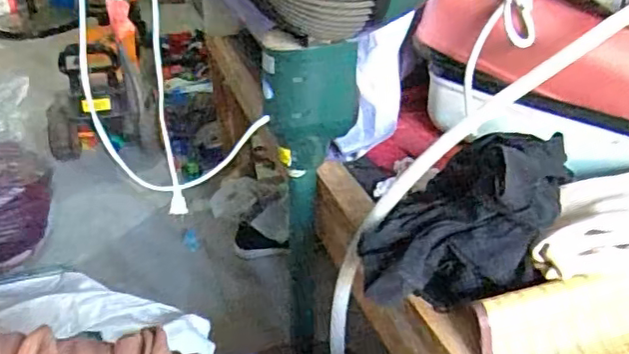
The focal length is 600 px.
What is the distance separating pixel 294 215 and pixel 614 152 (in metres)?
0.82

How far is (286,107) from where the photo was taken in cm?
72.9

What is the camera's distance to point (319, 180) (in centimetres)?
80.8

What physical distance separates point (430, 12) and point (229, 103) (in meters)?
0.97

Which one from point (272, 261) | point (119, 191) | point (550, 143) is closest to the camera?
point (550, 143)

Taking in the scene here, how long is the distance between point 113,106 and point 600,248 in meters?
1.40

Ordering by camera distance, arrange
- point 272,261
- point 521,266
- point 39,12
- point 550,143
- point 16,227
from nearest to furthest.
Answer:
point 521,266 → point 550,143 → point 16,227 → point 272,261 → point 39,12

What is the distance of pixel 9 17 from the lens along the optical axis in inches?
100.76

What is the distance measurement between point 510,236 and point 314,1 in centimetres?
31.9

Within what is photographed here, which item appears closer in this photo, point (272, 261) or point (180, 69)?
point (272, 261)

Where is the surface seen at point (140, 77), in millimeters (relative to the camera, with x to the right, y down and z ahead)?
(-481, -274, 1660)

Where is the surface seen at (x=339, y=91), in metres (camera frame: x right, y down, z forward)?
(0.031, -0.104, 0.732)

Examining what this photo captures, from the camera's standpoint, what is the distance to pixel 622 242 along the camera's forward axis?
570 millimetres

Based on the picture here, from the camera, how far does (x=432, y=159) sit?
670mm

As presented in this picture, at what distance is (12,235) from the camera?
125.0 centimetres

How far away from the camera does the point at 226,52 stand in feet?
4.27

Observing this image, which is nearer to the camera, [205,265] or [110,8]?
[110,8]

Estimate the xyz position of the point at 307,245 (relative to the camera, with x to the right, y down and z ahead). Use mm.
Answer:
(-17, 159, 1397)

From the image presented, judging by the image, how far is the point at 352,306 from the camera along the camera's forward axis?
0.76m

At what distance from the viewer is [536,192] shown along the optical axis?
0.57 metres

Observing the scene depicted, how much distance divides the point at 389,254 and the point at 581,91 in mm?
307

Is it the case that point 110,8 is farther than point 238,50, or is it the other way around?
point 238,50

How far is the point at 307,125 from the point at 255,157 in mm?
886
